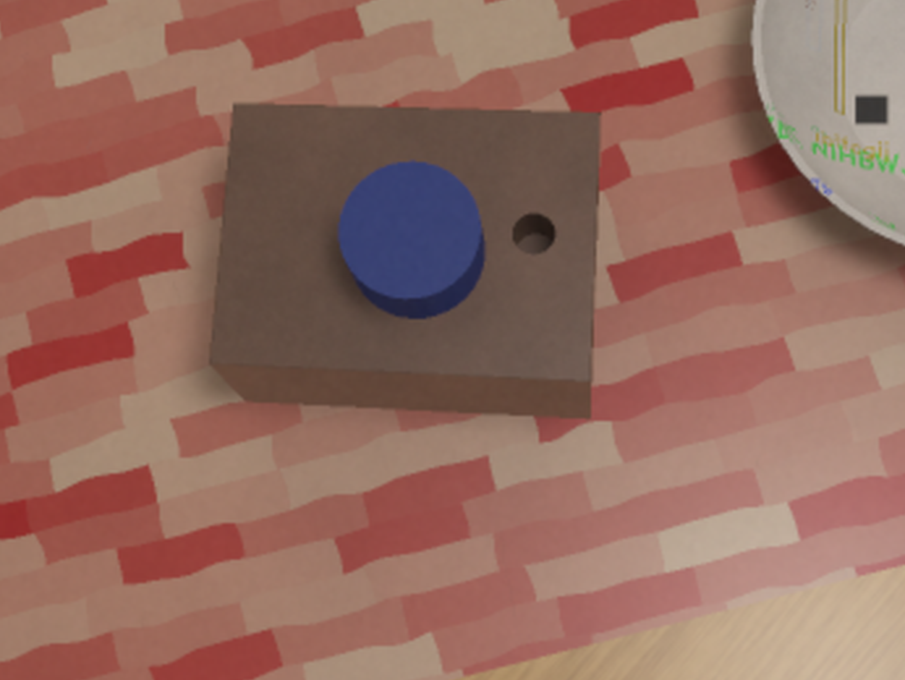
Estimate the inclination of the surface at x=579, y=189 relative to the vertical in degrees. 90 degrees.
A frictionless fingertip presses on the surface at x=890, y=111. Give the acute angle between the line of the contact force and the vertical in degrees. 0 degrees.
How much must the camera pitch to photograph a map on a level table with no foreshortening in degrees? 13 degrees.
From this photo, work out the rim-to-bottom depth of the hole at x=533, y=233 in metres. 0.025 m.
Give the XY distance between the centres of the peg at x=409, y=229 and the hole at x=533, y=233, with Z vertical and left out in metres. 0.038 m.
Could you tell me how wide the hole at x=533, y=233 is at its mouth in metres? 0.014 m.
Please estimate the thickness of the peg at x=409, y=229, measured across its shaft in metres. 0.044 m.
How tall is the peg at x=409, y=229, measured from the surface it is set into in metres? 0.028 m.
